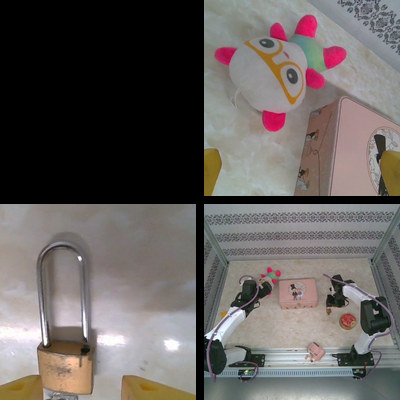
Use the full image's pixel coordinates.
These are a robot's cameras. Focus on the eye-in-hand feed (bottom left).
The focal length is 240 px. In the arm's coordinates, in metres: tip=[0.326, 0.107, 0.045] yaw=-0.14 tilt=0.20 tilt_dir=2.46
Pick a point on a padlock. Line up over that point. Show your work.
Padlock: at (66, 367)
Spot straight below the gripper: (91, 347)
Offset right in the image ≈ -0.013 m
Offset up in the image ≈ -0.009 m
Image right, in the arm's axes = (cos(yaw), sin(yaw)) = (cos(-0.14), sin(-0.14)) = (0.990, -0.140)
Image up, in the arm's axes = (-sin(yaw), cos(yaw)) = (0.140, 0.990)
Move = offset right × image right + offset up × image up = -0.013 × (0.990, -0.140) + (-0.009) × (0.140, 0.990) = (-0.014, -0.007) m
Goal = tip + move = (0.326, 0.107) + (-0.014, -0.007) = (0.312, 0.100) m
Distance to move = √((-0.014)² + (-0.007)²) = 0.016 m
Lined up to begin with (within 0.02 m)? 0.016 < 0.02, so yes
